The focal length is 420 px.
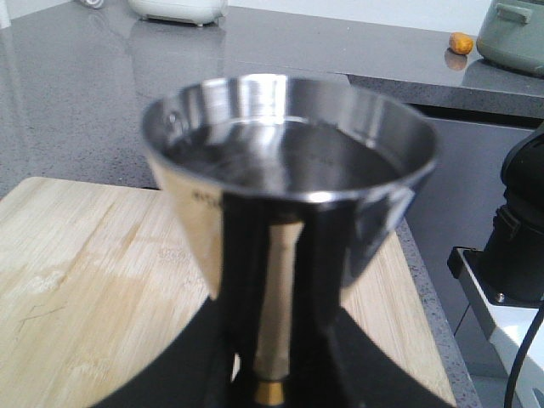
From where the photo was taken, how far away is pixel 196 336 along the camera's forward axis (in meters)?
0.077

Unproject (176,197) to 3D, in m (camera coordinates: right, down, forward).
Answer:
(-0.014, 0.002, 0.062)

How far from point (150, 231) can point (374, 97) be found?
0.211 m

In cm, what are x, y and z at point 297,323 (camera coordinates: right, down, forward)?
(0.4, 2.3, 7.0)

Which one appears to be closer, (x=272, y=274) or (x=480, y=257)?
(x=272, y=274)

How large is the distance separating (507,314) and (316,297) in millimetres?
399

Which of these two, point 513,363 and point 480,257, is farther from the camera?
point 480,257

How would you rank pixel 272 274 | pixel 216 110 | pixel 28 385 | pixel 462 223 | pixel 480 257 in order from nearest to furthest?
pixel 272 274, pixel 216 110, pixel 28 385, pixel 480 257, pixel 462 223

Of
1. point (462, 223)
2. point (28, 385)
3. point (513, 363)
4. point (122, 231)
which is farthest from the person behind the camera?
point (462, 223)

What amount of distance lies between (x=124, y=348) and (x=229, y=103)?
15.8 cm

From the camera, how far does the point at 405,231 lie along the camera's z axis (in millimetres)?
336

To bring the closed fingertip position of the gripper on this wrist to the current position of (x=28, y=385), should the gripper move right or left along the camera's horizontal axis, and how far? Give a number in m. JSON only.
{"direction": "left", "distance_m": 0.105}

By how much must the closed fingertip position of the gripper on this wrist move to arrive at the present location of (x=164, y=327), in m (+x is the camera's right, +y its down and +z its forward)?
(-0.054, 0.038, 0.098)

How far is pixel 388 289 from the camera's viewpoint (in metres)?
0.254

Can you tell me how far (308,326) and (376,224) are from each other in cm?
2.3

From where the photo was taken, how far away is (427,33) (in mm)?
1179

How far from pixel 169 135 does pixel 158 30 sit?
0.847 m

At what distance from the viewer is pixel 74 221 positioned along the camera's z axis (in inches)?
10.93

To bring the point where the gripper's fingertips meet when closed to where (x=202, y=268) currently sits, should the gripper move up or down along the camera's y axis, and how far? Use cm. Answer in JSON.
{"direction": "up", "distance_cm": 1.9}

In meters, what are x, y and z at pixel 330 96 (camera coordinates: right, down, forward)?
(0.015, -0.023, 0.108)

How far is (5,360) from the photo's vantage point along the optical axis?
0.190m

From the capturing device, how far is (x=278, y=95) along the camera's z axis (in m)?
0.104

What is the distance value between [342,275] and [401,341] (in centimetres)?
17.9

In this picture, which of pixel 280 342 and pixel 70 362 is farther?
pixel 70 362

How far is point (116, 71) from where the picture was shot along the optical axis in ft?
1.971

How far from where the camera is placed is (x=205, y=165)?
0.085 m

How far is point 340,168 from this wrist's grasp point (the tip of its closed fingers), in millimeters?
44
